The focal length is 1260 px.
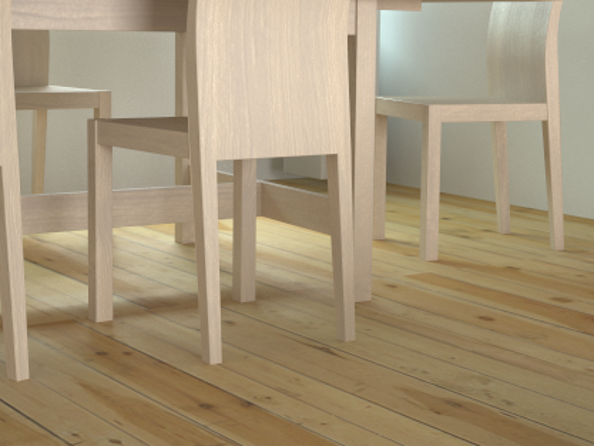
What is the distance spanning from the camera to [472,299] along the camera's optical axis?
9.93 feet

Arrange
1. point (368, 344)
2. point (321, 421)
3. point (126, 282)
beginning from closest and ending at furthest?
point (321, 421) < point (368, 344) < point (126, 282)

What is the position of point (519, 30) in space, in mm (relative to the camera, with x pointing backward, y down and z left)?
(-3727, -576, -666)

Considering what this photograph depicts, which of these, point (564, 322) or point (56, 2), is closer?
point (56, 2)

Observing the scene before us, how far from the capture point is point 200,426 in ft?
6.80

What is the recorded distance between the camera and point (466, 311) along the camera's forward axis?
2.90 meters

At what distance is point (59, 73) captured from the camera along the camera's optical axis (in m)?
4.76

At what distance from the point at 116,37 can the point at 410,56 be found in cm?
118

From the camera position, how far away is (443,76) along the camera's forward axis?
494cm

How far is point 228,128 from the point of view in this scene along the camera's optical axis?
2.44 meters

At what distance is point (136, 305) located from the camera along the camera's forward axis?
2.95 metres

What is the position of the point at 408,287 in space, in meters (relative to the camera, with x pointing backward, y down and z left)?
(-3.17, 0.16, -0.28)

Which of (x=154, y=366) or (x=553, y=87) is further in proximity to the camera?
(x=553, y=87)

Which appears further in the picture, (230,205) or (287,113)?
(230,205)

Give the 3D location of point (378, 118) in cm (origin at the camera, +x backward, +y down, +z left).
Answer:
(-381, -32, -25)

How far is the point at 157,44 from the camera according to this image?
4.97 metres

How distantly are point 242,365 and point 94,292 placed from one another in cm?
49

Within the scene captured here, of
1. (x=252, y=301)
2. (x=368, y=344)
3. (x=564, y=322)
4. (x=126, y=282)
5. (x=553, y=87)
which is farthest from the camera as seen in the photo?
(x=553, y=87)

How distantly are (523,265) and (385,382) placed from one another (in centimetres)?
124

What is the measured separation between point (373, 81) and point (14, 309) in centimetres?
103

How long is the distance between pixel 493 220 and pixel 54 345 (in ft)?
6.79

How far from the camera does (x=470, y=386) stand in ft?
7.53

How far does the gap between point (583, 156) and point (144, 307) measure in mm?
1999
